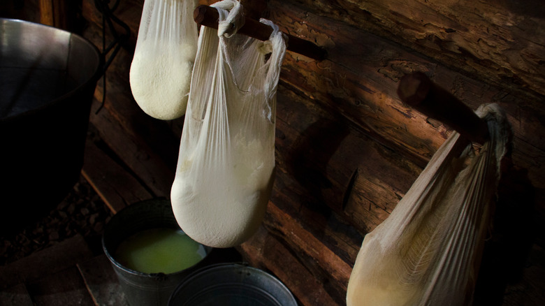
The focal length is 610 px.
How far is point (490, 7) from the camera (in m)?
1.056
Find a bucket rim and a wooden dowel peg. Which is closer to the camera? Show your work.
Bucket rim: pixel (142, 273), depth ≈ 158.5 cm
Wooden dowel peg: pixel (260, 33), depth ≈ 116.6 cm
Comparison: 116.6 < 158.5
Answer: wooden dowel peg
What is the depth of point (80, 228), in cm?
208.3
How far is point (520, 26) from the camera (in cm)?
103.6
